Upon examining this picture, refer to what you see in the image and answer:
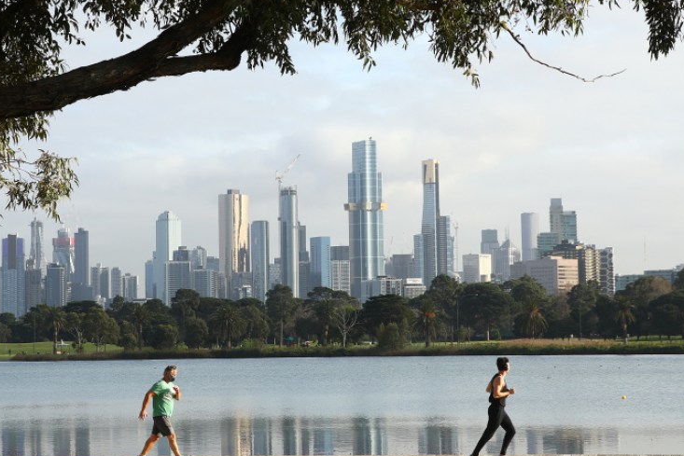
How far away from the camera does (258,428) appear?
34.3 metres

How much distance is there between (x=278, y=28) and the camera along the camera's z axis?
353 inches

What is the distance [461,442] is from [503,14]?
58.7 ft

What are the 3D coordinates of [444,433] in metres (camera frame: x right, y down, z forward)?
(2.49, 4.98, 31.16)

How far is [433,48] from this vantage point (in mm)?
11239

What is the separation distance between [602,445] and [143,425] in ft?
46.4

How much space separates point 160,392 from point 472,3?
29.4 feet

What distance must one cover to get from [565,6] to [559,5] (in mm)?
103

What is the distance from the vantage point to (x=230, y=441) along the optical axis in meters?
30.1

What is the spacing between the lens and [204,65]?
9.26 m

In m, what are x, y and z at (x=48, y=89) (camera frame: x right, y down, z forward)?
(-2.00, -0.94, 8.51)

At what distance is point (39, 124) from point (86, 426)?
83.1 ft

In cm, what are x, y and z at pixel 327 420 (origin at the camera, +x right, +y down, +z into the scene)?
(-44, 562, 3736)

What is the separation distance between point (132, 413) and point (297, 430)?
36.6 ft

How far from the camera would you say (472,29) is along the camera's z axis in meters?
11.3

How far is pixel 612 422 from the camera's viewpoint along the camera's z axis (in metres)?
34.2

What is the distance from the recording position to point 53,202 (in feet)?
44.5

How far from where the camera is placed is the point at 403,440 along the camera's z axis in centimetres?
2918
